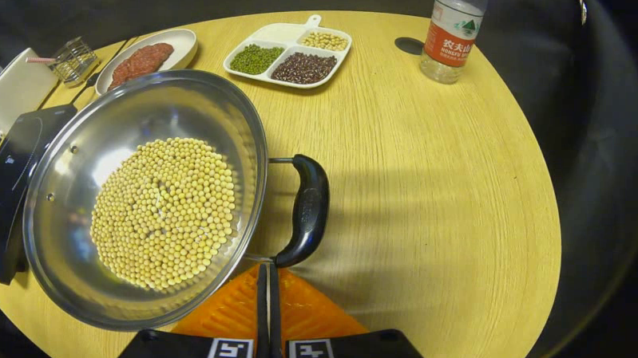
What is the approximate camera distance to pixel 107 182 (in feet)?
0.709

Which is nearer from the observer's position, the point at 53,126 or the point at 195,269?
the point at 195,269

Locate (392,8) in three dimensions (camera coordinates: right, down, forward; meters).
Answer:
(0.186, -0.411, 0.427)

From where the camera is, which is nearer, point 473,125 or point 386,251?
point 386,251

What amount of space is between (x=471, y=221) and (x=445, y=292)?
0.077 m

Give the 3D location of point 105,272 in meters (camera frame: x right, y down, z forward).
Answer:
(-0.197, 0.110, 0.167)

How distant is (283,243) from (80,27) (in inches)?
32.72

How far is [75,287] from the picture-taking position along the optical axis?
0.130 m

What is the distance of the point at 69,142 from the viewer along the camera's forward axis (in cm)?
18.7

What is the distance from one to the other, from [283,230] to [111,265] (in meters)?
0.177

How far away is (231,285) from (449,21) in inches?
13.56

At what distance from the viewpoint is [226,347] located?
0.062 m

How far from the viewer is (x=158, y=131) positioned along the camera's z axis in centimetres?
23.6

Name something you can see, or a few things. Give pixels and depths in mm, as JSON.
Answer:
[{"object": "pot", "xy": [148, 196], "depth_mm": 211}]

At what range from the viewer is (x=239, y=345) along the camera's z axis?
6.4 cm

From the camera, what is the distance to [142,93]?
0.698 feet

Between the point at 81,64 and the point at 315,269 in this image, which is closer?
the point at 315,269

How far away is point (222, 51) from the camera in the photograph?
0.359 meters
